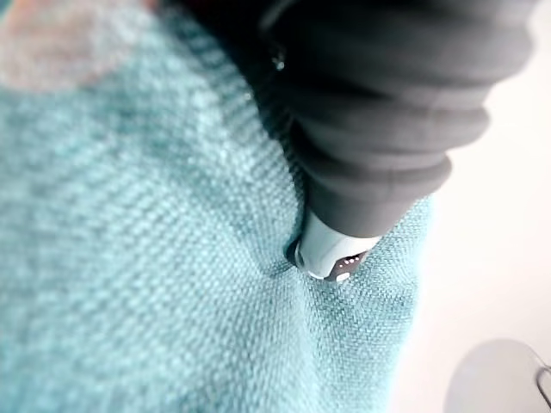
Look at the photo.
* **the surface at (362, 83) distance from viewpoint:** 60mm.
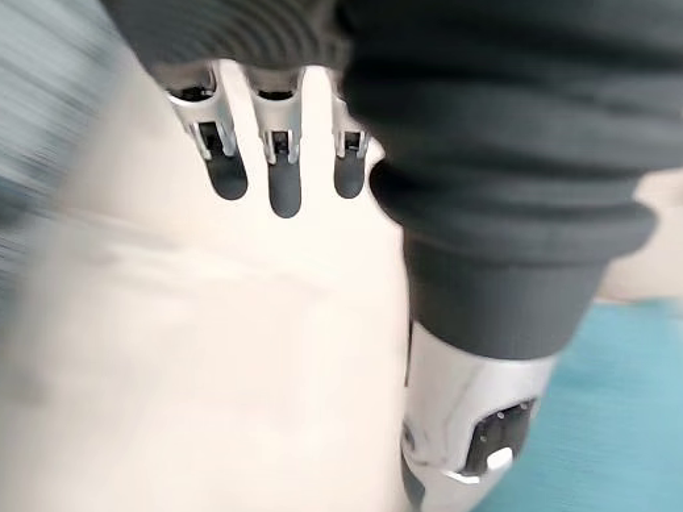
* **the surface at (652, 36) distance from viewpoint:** 42mm.
